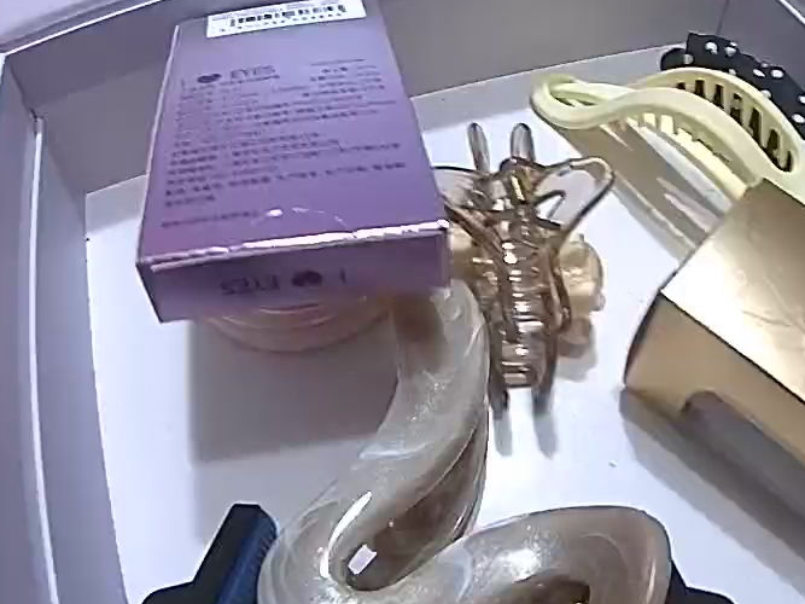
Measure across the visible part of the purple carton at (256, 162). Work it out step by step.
Real span ≈ 4.9 cm
Endpoints: (146, 179), (422, 139)
Span in the image = sqrt((422 - 146)^2 + (179 - 139)^2) = 279 px
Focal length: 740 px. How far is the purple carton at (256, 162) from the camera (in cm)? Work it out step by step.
Depth = focal length * real span / span in the image = 740 * 4.9 / 279 = 13.0 cm
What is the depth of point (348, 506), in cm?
11.0
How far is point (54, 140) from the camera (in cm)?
17.6
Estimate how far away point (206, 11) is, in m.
0.16
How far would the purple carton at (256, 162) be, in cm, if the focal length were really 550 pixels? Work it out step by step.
Depth = focal length * real span / span in the image = 550 * 4.9 / 279 = 9.7 cm
